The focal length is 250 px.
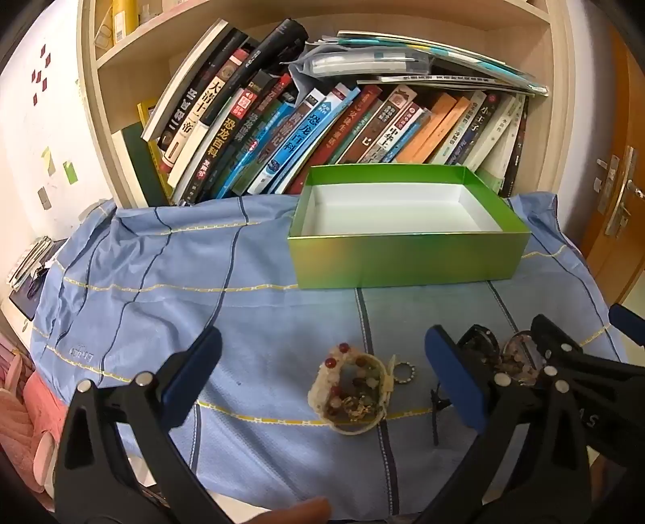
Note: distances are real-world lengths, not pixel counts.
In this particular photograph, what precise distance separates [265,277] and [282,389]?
0.150 m

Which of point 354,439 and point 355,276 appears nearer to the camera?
point 354,439

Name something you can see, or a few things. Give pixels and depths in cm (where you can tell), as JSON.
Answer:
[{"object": "wooden bookshelf", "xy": [105, 133]}, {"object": "blue cloth", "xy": [250, 306], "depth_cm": 27.3}, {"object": "open green box", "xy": [407, 252], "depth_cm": 23.7}, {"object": "small beaded ring", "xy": [403, 371]}]

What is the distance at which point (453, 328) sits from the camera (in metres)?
0.221

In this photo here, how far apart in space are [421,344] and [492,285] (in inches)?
5.12

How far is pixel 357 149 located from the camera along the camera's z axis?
37.2 centimetres

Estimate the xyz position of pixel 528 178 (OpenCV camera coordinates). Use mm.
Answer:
(394, -150, 333)

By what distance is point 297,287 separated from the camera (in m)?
0.289

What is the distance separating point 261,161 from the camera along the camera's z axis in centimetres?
40.1

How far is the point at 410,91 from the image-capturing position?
0.967 feet

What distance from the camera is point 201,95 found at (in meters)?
0.310

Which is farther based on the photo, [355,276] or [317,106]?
[317,106]

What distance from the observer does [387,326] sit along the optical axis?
0.771ft

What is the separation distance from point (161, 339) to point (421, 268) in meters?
0.306

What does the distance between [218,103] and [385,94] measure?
0.259 meters

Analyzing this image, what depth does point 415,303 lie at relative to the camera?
0.827ft

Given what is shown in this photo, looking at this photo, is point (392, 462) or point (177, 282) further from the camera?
point (177, 282)

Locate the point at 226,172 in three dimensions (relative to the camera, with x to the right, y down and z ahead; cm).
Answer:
(-16.2, -14.3, 37.9)
